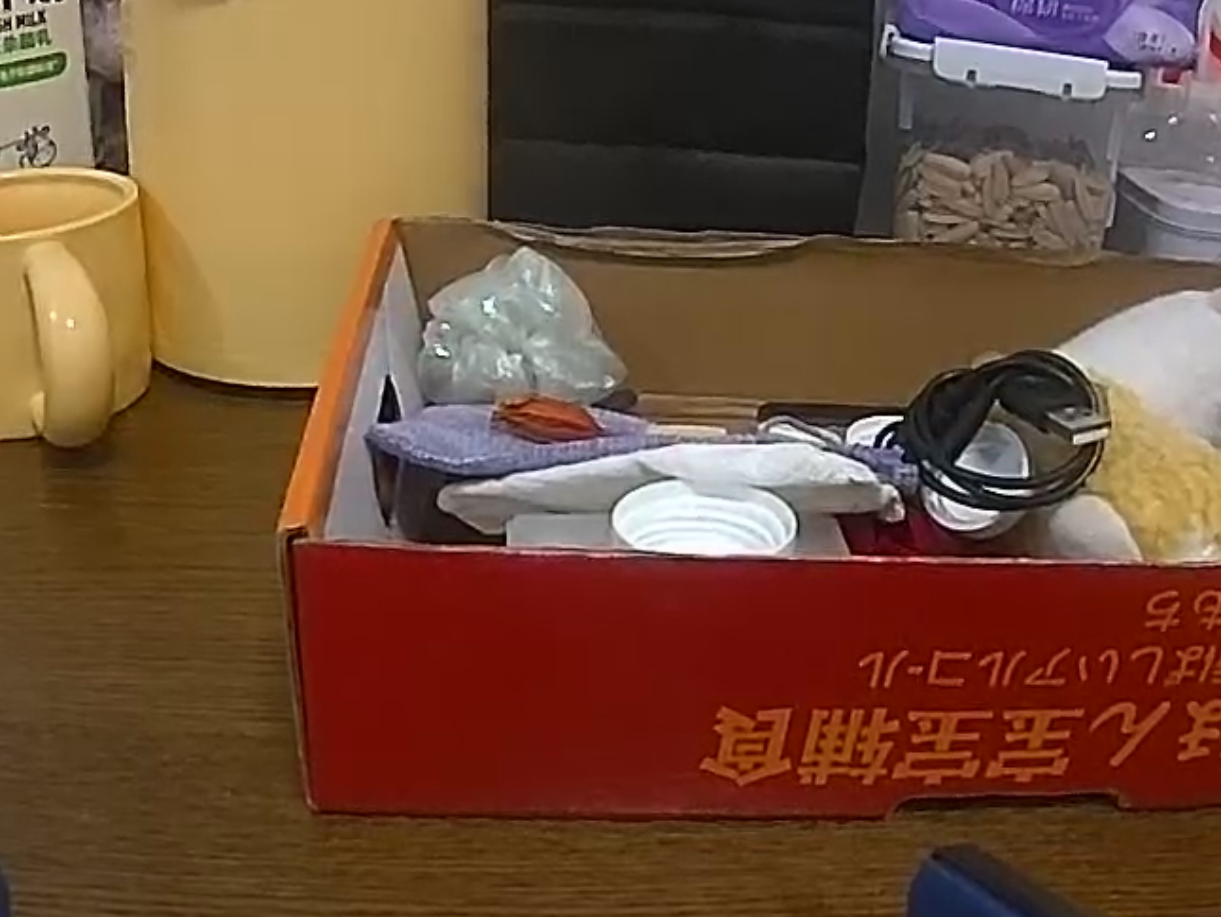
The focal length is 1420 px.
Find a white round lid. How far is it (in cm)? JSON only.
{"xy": [702, 517], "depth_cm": 31.1}
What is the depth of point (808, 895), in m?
0.287
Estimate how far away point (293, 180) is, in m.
0.487
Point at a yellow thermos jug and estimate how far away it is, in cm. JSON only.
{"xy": [303, 6], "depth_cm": 45.8}
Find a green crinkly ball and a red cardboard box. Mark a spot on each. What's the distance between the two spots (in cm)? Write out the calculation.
Green crinkly ball: pixel (515, 329), depth ≈ 44.1 cm
Red cardboard box: pixel (921, 696), depth ≈ 28.6 cm
Difference in the image plane ≈ 12.5 cm
Depth difference = 44.1 − 28.6 = 15.5 cm
Distance = √(difference in the image plane² + depth difference²) = √(12.5² + 15.5²) = 19.9 cm
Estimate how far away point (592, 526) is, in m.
0.335
